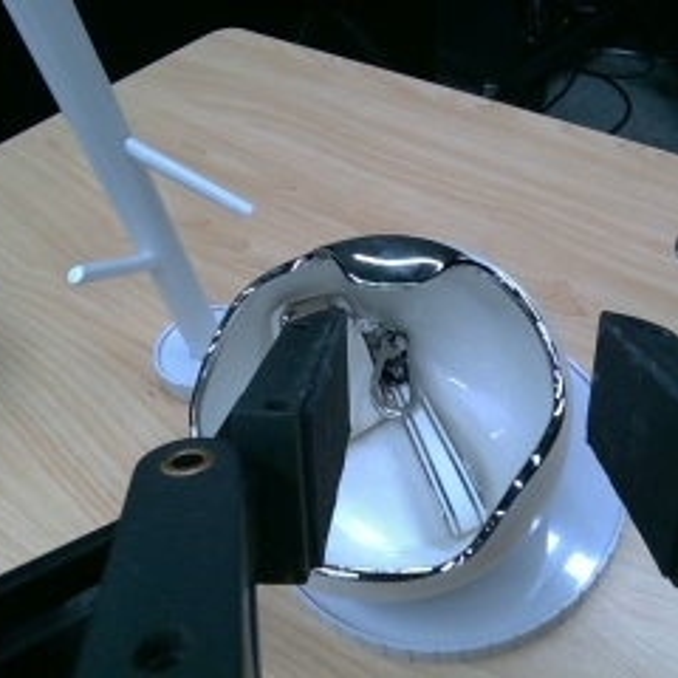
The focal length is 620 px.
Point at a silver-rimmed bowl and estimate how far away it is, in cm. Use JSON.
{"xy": [459, 439], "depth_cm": 26.2}
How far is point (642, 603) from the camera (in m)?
0.244
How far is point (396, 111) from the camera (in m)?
0.500
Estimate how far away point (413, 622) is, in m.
0.234
